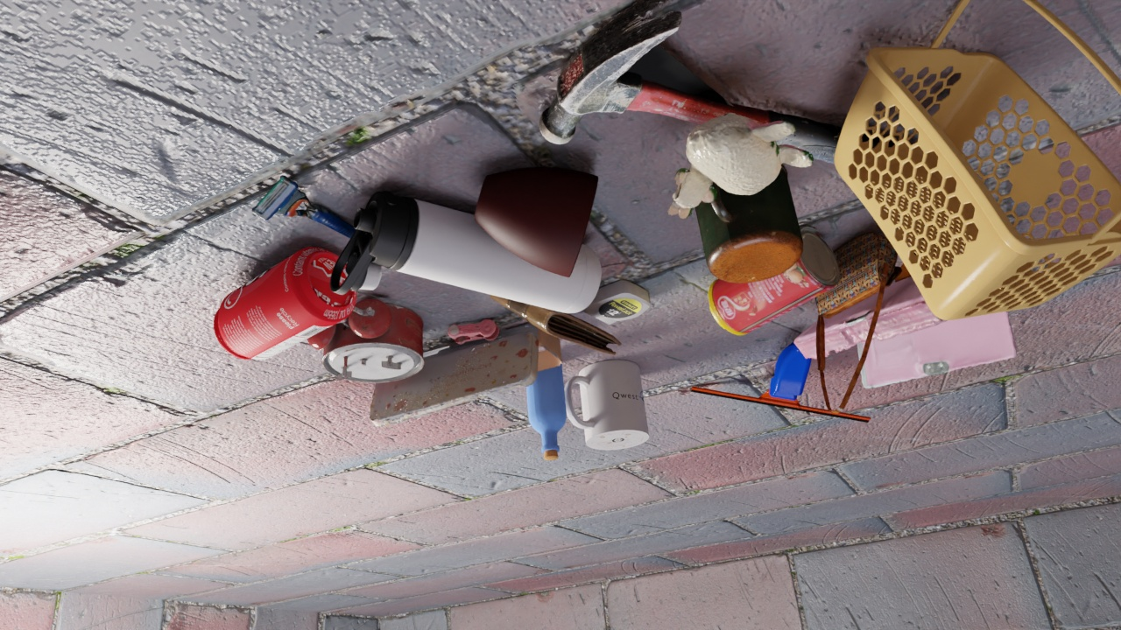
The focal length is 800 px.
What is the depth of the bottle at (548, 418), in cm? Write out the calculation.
Endpoints: (544, 369), (550, 460)
Physical span ≈ 11.4 cm
Span in the image = √((550 - 544)² + (460 - 369)²) = 91 px
Depth = focal length · physical span / span in the image = 800 · 11.4 / 91 = 100.2 cm
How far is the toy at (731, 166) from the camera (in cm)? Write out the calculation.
Endpoints: (668, 211), (812, 163)
Physical span ≈ 11.1 cm
Span in the image = √((812 - 668)² + (211 - 163)²) = 152 px
Depth = focal length · physical span / span in the image = 800 · 11.1 / 152 = 58.4 cm
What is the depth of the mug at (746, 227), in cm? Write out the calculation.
Endpoints: (715, 185), (738, 283)
Physical span ≈ 8.6 cm
Span in the image = √((738 - 715)² + (283 - 185)²) = 101 px
Depth = focal length · physical span / span in the image = 800 · 8.6 / 101 = 68.1 cm
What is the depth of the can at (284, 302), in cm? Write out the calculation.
Endpoints: (213, 322), (338, 258)
Physical span ≈ 13.4 cm
Span in the image = √((338 - 213)² + (322 - 258)²) = 140 px
Depth = focal length · physical span / span in the image = 800 · 13.4 / 140 = 76.6 cm
